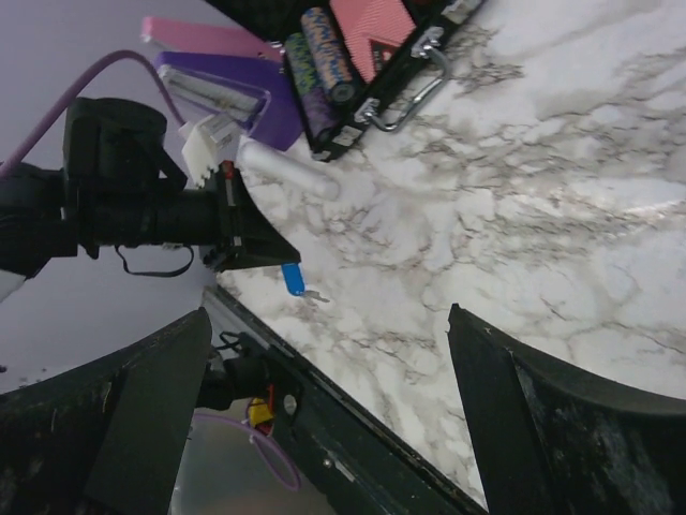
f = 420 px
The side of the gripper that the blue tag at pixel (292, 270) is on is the left.
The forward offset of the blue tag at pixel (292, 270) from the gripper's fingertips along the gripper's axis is 0.213 m.
